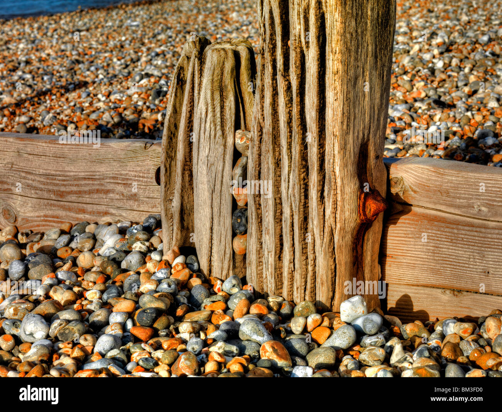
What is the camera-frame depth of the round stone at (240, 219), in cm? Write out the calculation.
Edges: (239, 208), (239, 234)
True span parallel to the image plane ≈ 16.5 cm
Span in pixels = 234 - 208 = 26 px
Focal length ≈ 450 px
Depth = focal length × true span / span in pixels = 450 × 16.5 / 26 = 285.6 cm
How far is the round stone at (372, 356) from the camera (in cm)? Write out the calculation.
Edges: (358, 356), (385, 356)
True span parallel to the image plane ≈ 13.0 cm
Span in pixels = 385 - 358 = 27 px
Depth = focal length × true span / span in pixels = 450 × 13.0 / 27 = 216.7 cm
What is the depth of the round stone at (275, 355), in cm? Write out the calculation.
Edges: (261, 345), (292, 365)
True span parallel to the image plane ≈ 17.7 cm
Span in pixels = √((292 - 261)² + (365 - 345)²) = 37 px
Depth = focal length × true span / span in pixels = 450 × 17.7 / 37 = 215.3 cm
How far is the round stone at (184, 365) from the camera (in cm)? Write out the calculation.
Edges: (170, 368), (198, 368)
True span parallel to the image plane ≈ 13.1 cm
Span in pixels = 198 - 170 = 28 px
Depth = focal length × true span / span in pixels = 450 × 13.1 / 28 = 210.5 cm
